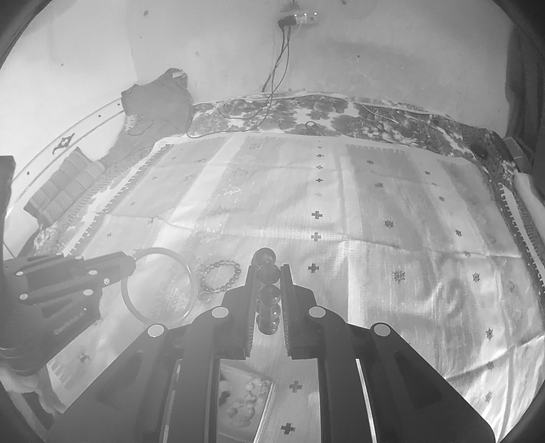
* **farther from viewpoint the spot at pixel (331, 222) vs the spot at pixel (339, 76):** spot at pixel (339, 76)
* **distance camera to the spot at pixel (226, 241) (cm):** 35.8
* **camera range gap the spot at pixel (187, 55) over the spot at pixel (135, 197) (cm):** 26.4
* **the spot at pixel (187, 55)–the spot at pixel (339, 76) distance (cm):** 75.5
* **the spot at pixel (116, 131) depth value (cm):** 80.8
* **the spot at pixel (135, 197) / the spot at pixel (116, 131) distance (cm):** 69.9
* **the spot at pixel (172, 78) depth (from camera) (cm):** 81.2
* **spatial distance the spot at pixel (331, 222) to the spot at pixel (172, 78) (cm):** 107.6
